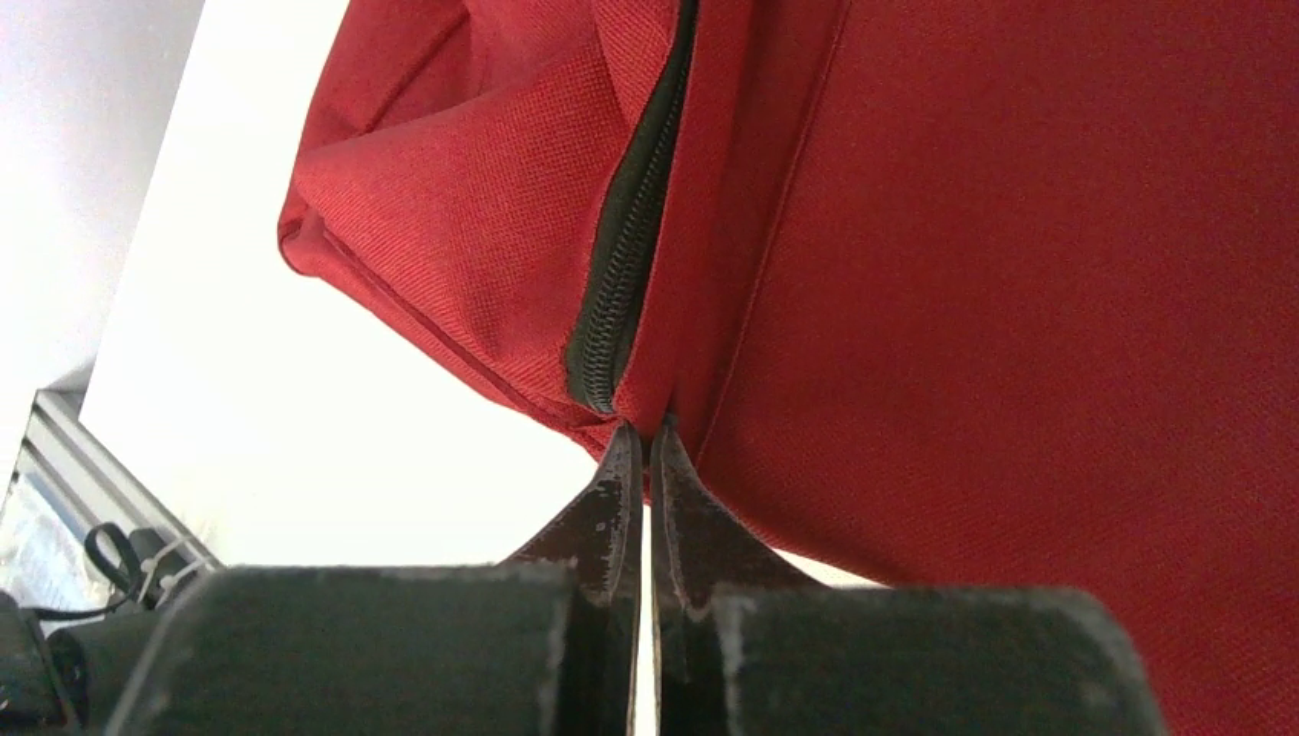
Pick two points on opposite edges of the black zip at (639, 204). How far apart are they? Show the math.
True span ≈ 1.2 cm
Edges: (605, 196), (662, 210)
Span in pixels = √((662 − 605)² + (210 − 196)²) = 59 px
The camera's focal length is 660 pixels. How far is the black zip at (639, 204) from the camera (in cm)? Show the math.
Depth = focal length × true span / span in pixels = 660 × 1.2 / 59 = 13.4 cm
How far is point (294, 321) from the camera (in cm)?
37.5
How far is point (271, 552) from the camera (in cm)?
36.5
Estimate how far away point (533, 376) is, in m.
0.163
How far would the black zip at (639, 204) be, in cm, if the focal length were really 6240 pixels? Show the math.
Depth = focal length × true span / span in pixels = 6240 × 1.2 / 59 = 126.9 cm
